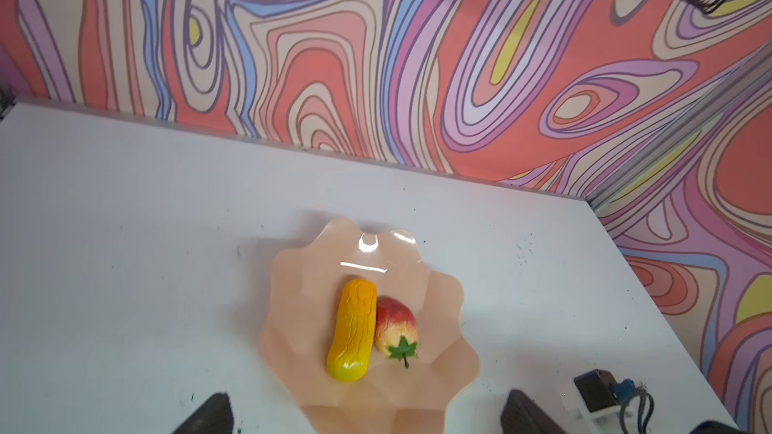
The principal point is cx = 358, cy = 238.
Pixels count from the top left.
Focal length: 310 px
Please state where the yellow-orange gourd is relative to the camera as three numbers (x, y, z) in cm, using axes x right, y down, z forward.
[-0.7, 8.9, 36.0]
